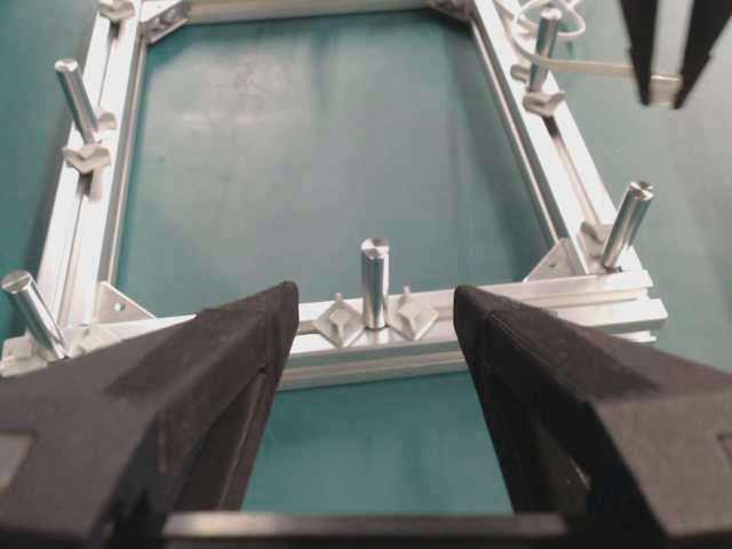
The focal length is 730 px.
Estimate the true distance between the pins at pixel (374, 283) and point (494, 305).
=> The distance is about 188 millimetres.
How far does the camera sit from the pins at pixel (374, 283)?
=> I'd say 320 millimetres.
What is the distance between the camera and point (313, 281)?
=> About 403 millimetres.
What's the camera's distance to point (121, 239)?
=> Roughly 423 millimetres.
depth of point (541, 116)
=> I'd estimate 454 millimetres.
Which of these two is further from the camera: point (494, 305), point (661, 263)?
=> Point (661, 263) is more distant.
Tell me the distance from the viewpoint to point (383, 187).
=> 452 millimetres or so.
